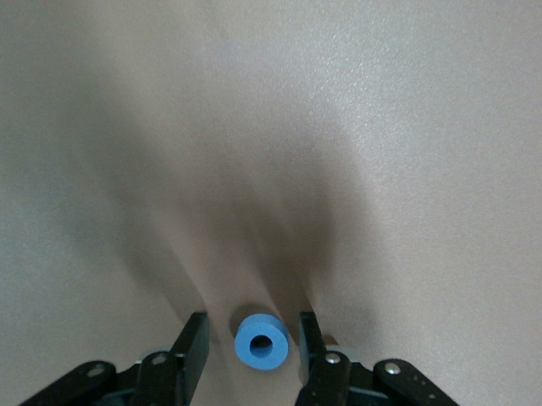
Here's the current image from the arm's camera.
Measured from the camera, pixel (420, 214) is 140 millimetres away.
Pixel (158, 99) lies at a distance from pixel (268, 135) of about 49 millimetres.
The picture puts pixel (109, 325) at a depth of 161 millimetres.
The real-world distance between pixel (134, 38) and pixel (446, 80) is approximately 128 millimetres.
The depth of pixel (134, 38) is 135 millimetres.
